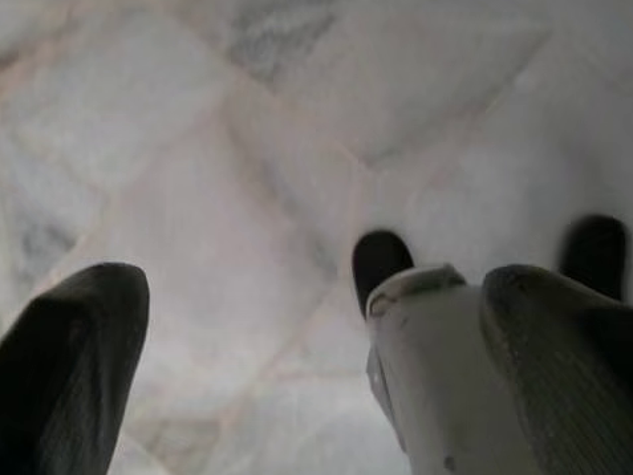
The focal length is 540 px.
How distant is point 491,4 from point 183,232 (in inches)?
17.95

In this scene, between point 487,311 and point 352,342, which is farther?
point 352,342

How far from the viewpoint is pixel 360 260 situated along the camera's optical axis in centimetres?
65.3

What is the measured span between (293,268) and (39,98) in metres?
0.402

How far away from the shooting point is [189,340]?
2.248ft

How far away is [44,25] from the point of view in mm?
683

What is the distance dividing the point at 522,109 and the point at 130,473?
0.674m

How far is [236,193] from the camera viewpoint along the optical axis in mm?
671

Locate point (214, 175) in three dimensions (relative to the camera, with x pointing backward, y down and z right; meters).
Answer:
(-0.672, -0.077, -0.128)

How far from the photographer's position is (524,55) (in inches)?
25.19

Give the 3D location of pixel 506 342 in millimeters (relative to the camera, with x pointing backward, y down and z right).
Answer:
(-96, 18, 33)

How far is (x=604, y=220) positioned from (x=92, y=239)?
623 mm

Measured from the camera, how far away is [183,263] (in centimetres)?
68.0

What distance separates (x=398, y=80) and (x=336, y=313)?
0.951 feet

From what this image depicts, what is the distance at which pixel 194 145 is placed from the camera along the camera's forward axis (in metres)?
0.672

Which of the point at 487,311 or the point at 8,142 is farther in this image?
the point at 8,142

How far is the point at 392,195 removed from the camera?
0.656m

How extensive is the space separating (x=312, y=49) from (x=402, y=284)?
417 mm

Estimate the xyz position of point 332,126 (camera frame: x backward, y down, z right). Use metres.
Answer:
(-0.658, -0.134, 0.019)

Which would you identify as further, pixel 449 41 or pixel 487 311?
pixel 449 41

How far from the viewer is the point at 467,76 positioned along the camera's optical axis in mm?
645
